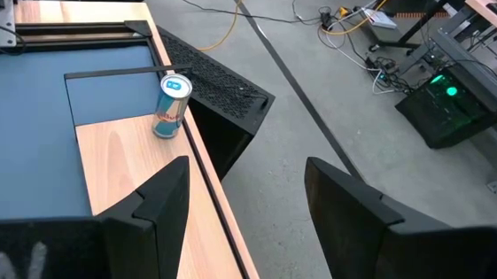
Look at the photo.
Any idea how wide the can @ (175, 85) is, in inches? 1.9 inches, roughly.
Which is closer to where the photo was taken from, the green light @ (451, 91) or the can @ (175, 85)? That would be the can.
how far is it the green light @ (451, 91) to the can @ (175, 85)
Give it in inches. Somewhere around 95.4 inches.
